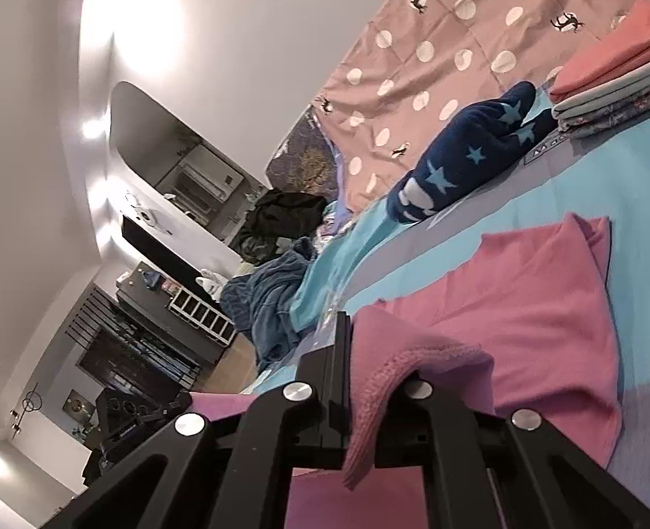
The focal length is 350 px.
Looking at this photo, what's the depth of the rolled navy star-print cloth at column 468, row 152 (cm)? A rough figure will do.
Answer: 43 cm
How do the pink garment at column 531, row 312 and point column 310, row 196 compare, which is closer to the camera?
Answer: the pink garment at column 531, row 312
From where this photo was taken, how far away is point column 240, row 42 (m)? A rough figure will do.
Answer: 1.42 m
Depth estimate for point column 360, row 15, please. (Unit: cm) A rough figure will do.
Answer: 109 cm
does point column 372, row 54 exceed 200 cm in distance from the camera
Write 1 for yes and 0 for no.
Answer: 0
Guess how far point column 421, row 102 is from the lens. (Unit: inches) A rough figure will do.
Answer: 38 in
